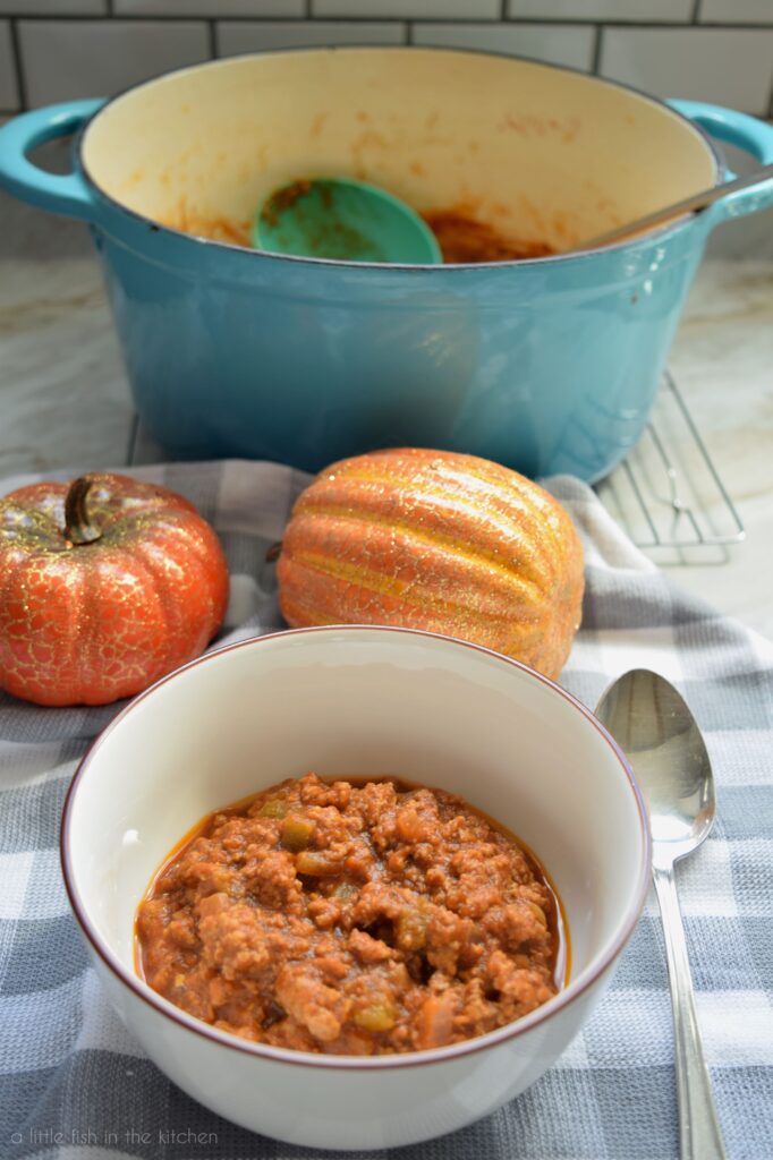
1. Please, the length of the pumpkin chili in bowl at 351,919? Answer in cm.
11.3 centimetres.
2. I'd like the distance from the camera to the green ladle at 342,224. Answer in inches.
31.9 inches.
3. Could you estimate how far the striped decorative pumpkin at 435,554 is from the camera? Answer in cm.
60.5 centimetres.
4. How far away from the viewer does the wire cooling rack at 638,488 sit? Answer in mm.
749 millimetres.
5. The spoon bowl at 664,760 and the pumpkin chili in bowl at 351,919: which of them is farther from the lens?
The spoon bowl.
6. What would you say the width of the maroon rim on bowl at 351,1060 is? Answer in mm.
138 millimetres.
